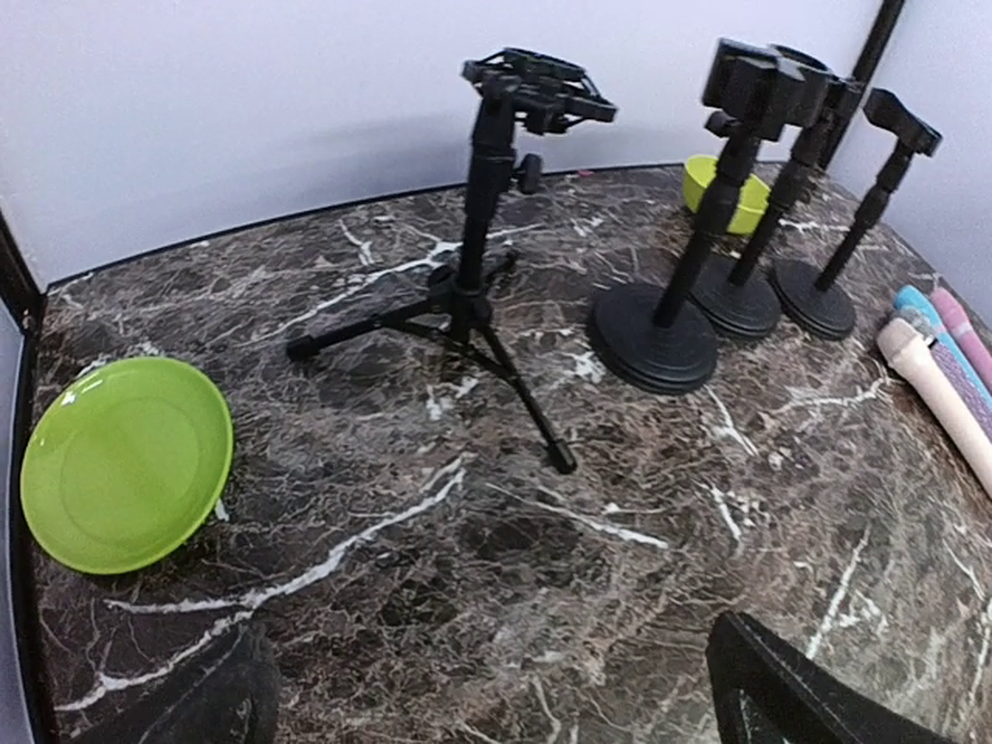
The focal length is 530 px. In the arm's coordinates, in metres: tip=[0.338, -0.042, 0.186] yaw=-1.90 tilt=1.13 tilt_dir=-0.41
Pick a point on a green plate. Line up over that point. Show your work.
Green plate: pixel (126, 468)
Spot straight below the gripper: (438, 715)
Gap right in the image ≈ -0.197 m
Gap up in the image ≈ 0.115 m
Image right, in the arm's axes = (cos(yaw), sin(yaw)) = (cos(-1.90), sin(-1.90)) = (-0.323, -0.946)
Image up, in the arm's axes = (-sin(yaw), cos(yaw)) = (0.946, -0.323)
Move = gap right · image right + gap up · image up = -0.197 · (-0.323, -0.946) + 0.115 · (0.946, -0.323) = (0.172, 0.149) m
New position = tip + move = (0.338, -0.042) + (0.172, 0.149) = (0.510, 0.107) m
Distance to move = √(0.172² + 0.149²) = 0.228 m
Lined up before moving (within 0.02 m)? 0.228 ≥ 0.02, so no
